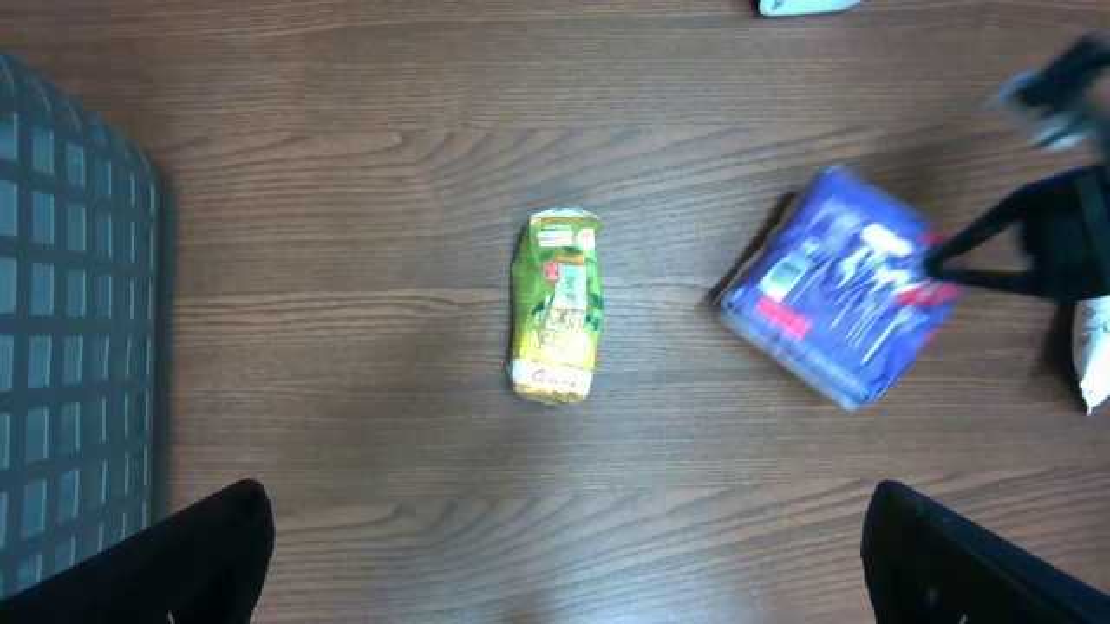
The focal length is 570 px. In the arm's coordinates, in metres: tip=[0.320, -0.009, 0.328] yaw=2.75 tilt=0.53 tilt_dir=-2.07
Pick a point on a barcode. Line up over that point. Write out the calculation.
Barcode: pixel (781, 279)
Going straight down, the gripper lands at: (526, 392)
Error right in the image ≈ 0.168 m
Error up in the image ≈ 0.077 m
Image right, in the arm's axes = (cos(yaw), sin(yaw)) = (cos(2.75), sin(2.75)) = (-0.924, 0.382)
Image up, in the arm's axes = (-sin(yaw), cos(yaw)) = (-0.382, -0.924)
Move = error right * image right + error up * image up = 0.168 * (-0.924, 0.382) + 0.077 * (-0.382, -0.924) = (-0.185, -0.007) m
Target = tip + move = (0.320, -0.009) + (-0.185, -0.007) = (0.135, -0.016) m
Distance to move = sqrt((-0.185)^2 + (-0.007)^2) = 0.185 m
Lined up already (within 0.02 m)? 0.185 >= 0.02, so no
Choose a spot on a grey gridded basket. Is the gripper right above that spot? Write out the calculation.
Grey gridded basket: pixel (87, 219)
Going straight down, the gripper lands at: (526, 392)
Error right in the image ≈ -0.260 m
Error up in the image ≈ 0.104 m
Image right, in the arm's axes = (cos(yaw), sin(yaw)) = (cos(2.75), sin(2.75)) = (-0.924, 0.382)
Image up, in the arm's axes = (-sin(yaw), cos(yaw)) = (-0.382, -0.924)
Move = error right * image right + error up * image up = -0.260 * (-0.924, 0.382) + 0.104 * (-0.382, -0.924) = (0.201, -0.195) m
Target = tip + move = (0.320, -0.009) + (0.201, -0.195) = (0.521, -0.204) m
Distance to move = sqrt(0.201^2 + (-0.195)^2) = 0.280 m
Lined up (within 0.02 m)? 0.280 >= 0.02, so no
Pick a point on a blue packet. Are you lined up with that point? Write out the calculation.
Blue packet: pixel (835, 302)
Going straight down, the gripper lands at: (526, 392)
Error right in the image ≈ 0.203 m
Error up in the image ≈ 0.062 m
Image right, in the arm's axes = (cos(yaw), sin(yaw)) = (cos(2.75), sin(2.75)) = (-0.924, 0.382)
Image up, in the arm's axes = (-sin(yaw), cos(yaw)) = (-0.382, -0.924)
Move = error right * image right + error up * image up = 0.203 * (-0.924, 0.382) + 0.062 * (-0.382, -0.924) = (-0.211, 0.020) m
Target = tip + move = (0.320, -0.009) + (-0.211, 0.020) = (0.109, 0.011) m
Distance to move = sqrt((-0.211)^2 + 0.020^2) = 0.212 m
Lined up (within 0.02 m)? 0.212 >= 0.02, so no
